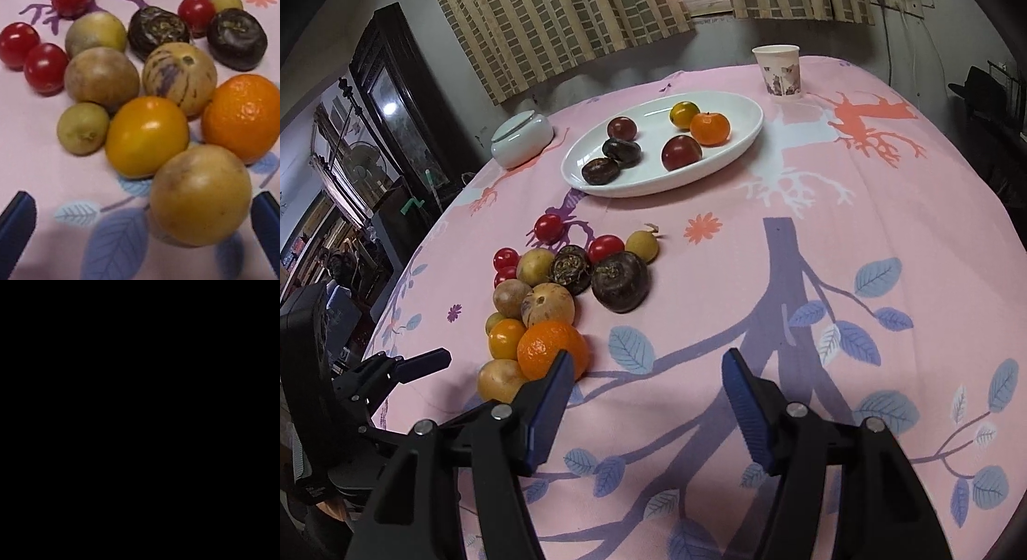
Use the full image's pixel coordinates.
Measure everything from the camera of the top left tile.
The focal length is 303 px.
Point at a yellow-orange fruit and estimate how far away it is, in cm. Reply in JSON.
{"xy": [146, 136], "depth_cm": 13.4}
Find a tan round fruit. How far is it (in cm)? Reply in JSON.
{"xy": [200, 194], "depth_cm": 11.3}
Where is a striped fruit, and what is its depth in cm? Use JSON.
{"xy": [179, 77], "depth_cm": 15.1}
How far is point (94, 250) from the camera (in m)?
0.13
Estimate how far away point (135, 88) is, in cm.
16.0
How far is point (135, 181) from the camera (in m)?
0.15
